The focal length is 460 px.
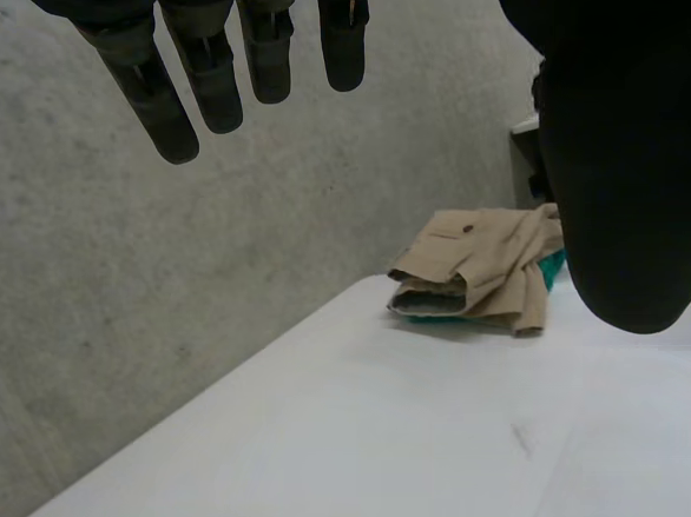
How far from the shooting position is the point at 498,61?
5.419 ft

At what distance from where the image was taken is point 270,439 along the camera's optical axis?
20.84 inches

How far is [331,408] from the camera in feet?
1.804

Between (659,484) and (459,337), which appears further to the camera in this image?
(459,337)

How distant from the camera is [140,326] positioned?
0.674 m

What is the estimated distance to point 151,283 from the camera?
0.689 metres

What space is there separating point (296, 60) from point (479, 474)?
2.712ft

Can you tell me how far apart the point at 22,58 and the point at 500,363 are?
0.694 m

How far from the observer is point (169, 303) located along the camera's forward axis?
70.7 cm

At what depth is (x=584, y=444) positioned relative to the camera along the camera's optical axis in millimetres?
369

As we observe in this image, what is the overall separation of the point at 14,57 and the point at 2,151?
12.3cm

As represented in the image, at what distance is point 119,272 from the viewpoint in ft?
2.156

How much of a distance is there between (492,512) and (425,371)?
225 mm

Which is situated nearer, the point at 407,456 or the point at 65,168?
the point at 407,456

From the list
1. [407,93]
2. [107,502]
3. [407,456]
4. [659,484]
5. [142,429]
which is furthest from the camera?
[407,93]

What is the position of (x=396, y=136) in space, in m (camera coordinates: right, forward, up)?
(0.130, 1.164, 0.310)

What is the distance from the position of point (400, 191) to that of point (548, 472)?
870mm

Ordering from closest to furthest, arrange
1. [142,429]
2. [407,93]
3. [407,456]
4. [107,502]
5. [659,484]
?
[659,484] < [407,456] < [107,502] < [142,429] < [407,93]

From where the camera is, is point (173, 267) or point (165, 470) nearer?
point (165, 470)

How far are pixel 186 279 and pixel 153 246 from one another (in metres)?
0.072

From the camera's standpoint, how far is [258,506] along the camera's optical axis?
1.409 feet

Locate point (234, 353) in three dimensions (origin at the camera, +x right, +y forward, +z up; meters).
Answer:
(-0.187, 0.782, -0.160)

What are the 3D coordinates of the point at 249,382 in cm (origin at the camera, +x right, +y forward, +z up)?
(-14.6, 70.7, -18.8)
